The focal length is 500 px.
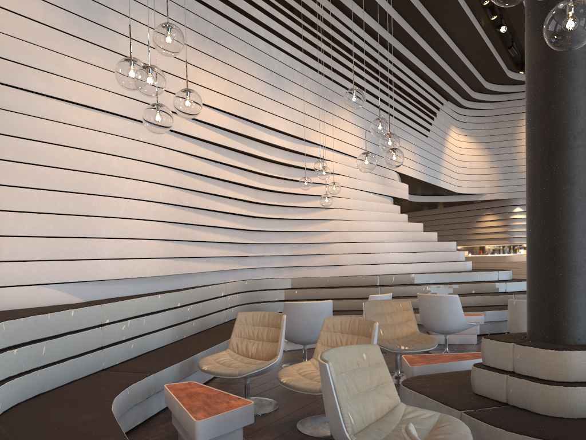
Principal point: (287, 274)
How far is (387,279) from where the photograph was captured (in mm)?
8138

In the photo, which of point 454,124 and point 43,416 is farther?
point 454,124

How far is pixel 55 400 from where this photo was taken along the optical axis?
3179 mm

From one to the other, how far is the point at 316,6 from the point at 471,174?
27.5ft

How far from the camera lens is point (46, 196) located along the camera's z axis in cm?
385

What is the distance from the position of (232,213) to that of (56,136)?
2.82 meters

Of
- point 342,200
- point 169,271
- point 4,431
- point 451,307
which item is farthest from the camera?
point 342,200

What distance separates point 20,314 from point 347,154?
240 inches

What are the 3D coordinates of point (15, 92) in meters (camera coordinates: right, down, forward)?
(-1.98, -1.32, 3.66)

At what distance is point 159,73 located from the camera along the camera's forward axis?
2.68m

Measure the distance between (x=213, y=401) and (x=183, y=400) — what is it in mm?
192

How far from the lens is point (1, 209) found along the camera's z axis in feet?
11.7

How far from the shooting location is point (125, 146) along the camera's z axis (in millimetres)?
4491

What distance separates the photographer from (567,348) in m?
2.75

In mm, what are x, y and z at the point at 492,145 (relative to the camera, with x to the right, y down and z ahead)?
(5791, -3630, 14233)

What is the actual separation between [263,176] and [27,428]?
4.75 metres

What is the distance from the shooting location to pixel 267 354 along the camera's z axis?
4.29 m

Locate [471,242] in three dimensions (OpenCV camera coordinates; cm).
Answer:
(585, -102, 1604)

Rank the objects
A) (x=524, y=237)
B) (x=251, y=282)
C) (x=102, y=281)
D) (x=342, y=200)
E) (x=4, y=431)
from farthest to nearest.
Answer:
(x=524, y=237) > (x=342, y=200) > (x=251, y=282) > (x=102, y=281) > (x=4, y=431)

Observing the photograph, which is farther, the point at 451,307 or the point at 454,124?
the point at 454,124

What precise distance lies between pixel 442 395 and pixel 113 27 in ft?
13.2

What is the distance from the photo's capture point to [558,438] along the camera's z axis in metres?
2.41

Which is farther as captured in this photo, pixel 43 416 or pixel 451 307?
pixel 451 307
